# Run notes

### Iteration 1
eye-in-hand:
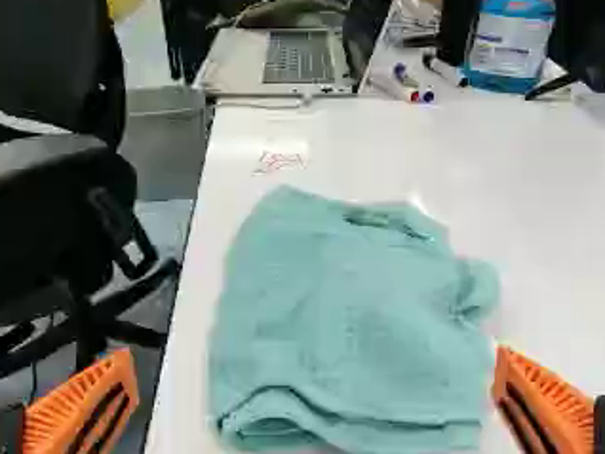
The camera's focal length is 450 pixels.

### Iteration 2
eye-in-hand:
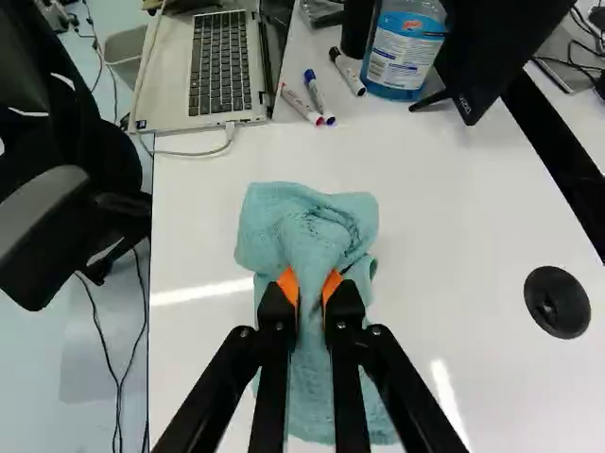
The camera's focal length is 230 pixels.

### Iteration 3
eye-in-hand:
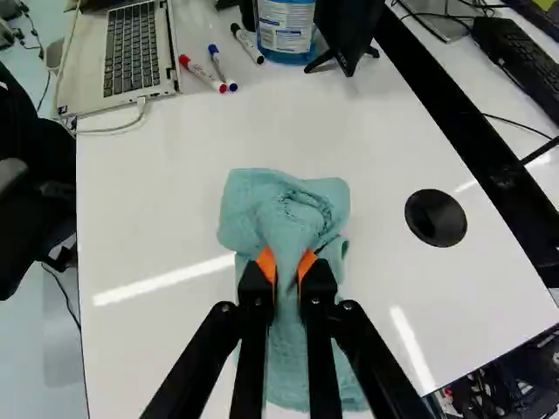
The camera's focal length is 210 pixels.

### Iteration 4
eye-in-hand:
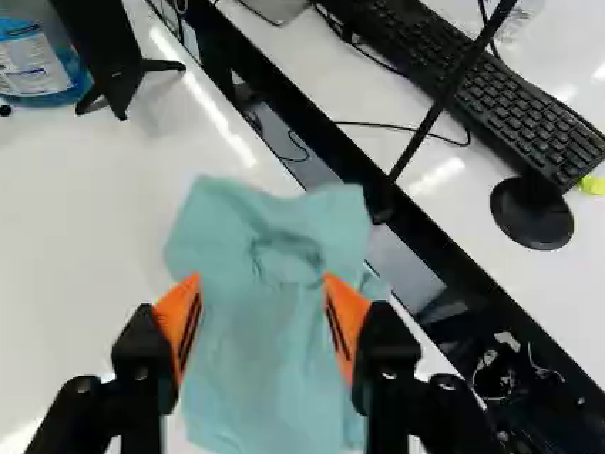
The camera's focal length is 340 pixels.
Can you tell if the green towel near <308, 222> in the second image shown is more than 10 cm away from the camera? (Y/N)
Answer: Y
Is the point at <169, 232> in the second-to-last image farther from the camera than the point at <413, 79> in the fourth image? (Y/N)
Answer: N
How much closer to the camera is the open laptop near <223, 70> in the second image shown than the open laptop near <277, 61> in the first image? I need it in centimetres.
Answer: 32.9
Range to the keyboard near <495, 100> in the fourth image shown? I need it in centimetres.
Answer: 44.1
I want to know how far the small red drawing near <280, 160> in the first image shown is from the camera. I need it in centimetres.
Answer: 48.6
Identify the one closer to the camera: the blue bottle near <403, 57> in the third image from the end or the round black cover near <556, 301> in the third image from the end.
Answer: round black cover
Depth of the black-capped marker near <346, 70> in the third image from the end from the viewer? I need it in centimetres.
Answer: 39.7
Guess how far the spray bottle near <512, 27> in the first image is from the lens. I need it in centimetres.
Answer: 61.2
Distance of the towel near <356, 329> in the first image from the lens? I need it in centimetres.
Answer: 26.4
